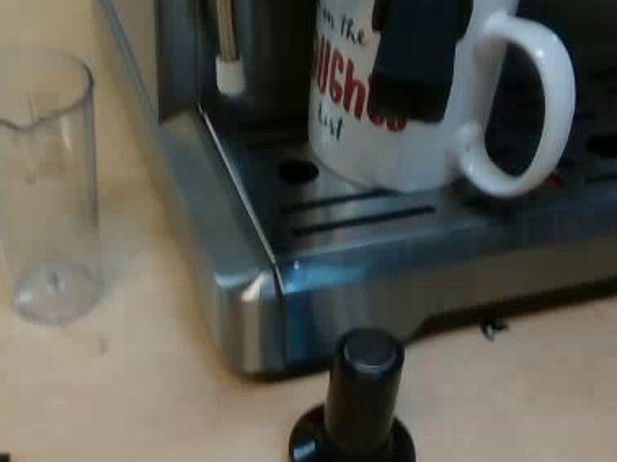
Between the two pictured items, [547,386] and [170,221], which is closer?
[547,386]

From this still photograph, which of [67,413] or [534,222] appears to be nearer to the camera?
[67,413]

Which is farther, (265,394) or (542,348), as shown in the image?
(542,348)

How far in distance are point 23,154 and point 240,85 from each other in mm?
108

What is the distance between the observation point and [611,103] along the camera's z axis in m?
0.49

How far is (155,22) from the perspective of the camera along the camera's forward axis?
438mm

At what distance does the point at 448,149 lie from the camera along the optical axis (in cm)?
41.6

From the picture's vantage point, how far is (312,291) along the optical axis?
15.18 inches

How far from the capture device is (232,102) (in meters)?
0.46

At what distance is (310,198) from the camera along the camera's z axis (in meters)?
0.42

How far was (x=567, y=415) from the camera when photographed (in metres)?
0.41

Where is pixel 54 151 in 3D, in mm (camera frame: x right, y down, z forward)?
(-92, -29, 363)

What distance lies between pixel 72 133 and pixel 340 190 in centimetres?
11.8

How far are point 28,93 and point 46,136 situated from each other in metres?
0.04

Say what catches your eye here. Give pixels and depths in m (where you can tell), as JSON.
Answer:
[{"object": "black knob", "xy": [353, 423], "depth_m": 0.350}, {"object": "white mug", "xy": [353, 144], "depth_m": 0.418}, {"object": "clear measuring glass", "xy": [35, 186]}]

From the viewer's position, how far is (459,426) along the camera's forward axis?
1.324 feet

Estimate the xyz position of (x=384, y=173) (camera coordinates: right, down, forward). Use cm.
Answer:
(3.2, -2.4, 42.2)

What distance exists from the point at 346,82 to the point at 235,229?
7.4 cm
